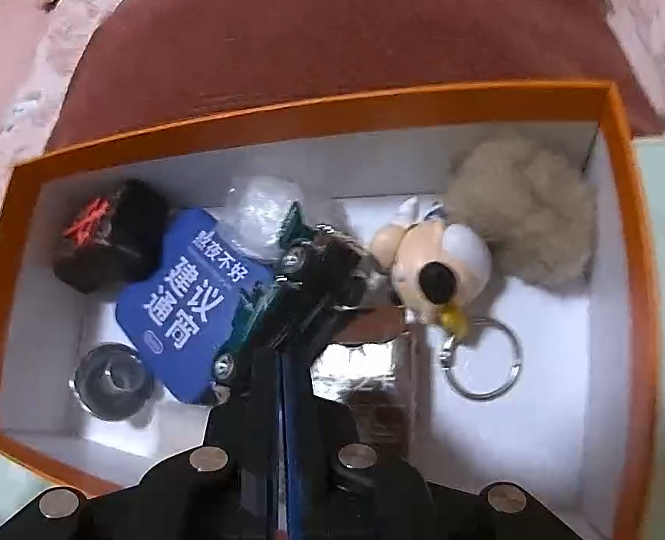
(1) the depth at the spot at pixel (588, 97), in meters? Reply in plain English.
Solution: The spot at pixel (588, 97) sits 0.120m from the camera.
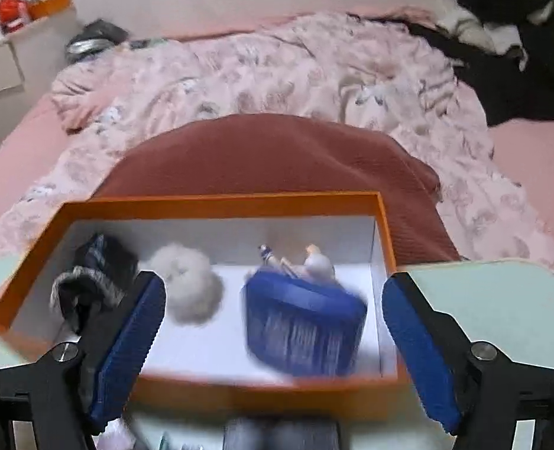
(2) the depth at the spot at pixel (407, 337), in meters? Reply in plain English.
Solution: The spot at pixel (407, 337) sits 0.093m from the camera.
